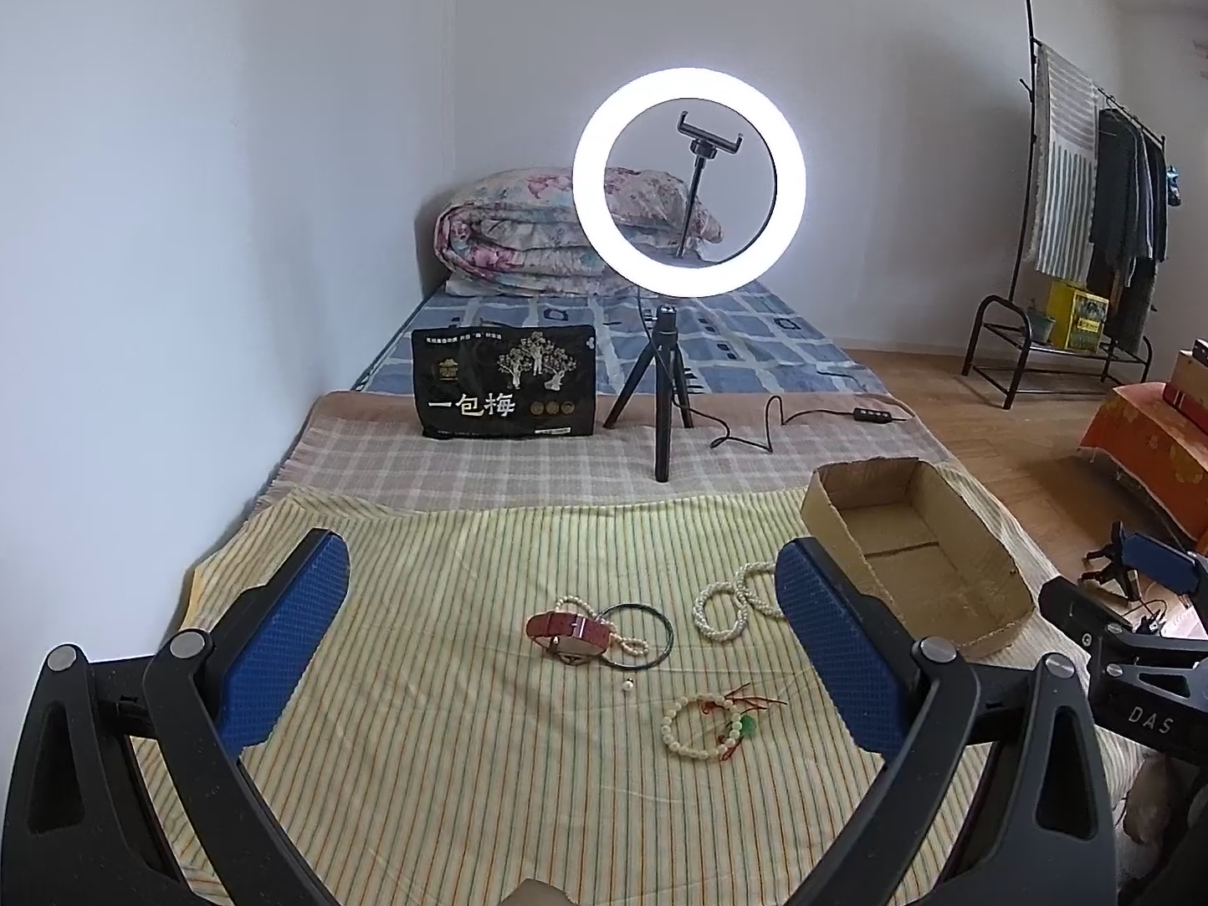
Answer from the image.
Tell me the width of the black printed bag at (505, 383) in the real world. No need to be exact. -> 15 centimeters
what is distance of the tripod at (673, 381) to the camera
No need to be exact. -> 60 centimeters
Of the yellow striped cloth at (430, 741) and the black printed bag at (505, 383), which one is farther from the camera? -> the black printed bag
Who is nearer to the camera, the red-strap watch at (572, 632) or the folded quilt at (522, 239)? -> the red-strap watch
